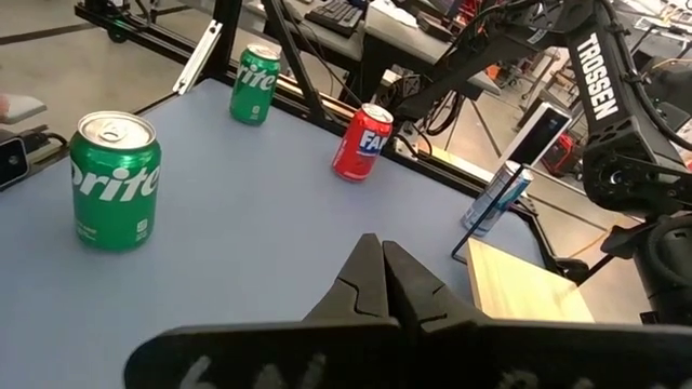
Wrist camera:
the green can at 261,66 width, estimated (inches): 2.4
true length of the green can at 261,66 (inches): 5.1
